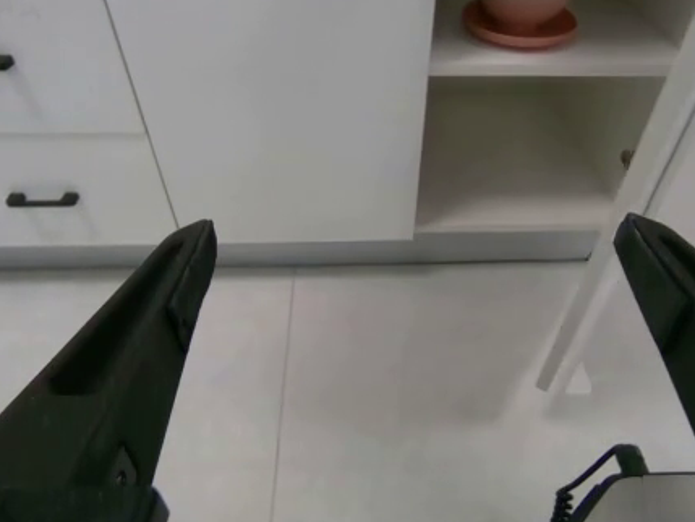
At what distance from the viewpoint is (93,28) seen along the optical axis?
67.9cm

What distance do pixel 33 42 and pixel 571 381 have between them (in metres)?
0.88

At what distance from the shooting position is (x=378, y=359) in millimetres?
870

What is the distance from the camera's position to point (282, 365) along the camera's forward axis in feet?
2.85

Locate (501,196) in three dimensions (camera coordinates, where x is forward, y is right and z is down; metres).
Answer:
(0.962, 0.284, -0.115)

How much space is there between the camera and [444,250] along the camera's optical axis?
0.99m

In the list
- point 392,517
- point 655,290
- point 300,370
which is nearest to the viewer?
point 655,290

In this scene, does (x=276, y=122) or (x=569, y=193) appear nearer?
(x=276, y=122)

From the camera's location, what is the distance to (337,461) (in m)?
0.76

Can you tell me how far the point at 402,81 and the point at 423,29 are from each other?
0.235 feet

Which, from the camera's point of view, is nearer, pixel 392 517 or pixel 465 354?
pixel 392 517

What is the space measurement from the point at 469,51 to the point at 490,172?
29.9 centimetres

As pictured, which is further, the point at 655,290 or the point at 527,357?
the point at 527,357

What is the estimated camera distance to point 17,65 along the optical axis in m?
0.72

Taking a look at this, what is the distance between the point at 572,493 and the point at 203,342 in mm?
601

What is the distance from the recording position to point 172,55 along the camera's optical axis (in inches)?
27.48

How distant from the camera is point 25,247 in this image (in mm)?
988

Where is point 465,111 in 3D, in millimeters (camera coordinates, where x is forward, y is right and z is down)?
(1137, 257, -318)

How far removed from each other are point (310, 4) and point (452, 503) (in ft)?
2.18

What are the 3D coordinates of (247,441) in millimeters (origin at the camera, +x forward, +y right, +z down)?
(782, -142, 262)

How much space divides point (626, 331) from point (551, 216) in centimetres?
23.6

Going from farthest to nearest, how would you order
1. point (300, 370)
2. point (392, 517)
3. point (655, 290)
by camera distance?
1. point (300, 370)
2. point (392, 517)
3. point (655, 290)

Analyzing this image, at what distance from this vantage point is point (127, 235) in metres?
0.91
